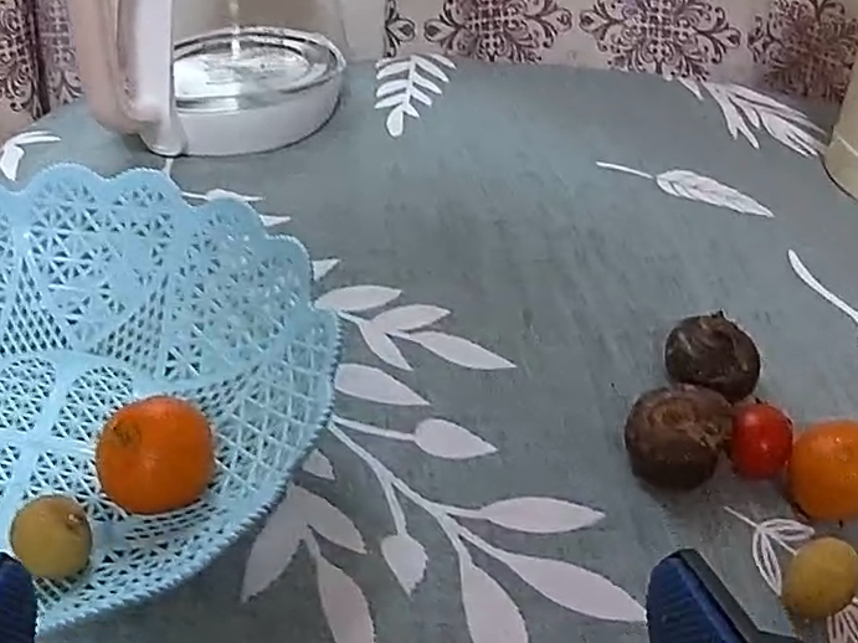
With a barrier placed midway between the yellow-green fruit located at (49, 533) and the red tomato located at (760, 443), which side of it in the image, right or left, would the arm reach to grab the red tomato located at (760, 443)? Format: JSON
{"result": "right"}
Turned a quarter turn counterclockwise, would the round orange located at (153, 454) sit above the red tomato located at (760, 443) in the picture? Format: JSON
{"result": "no"}
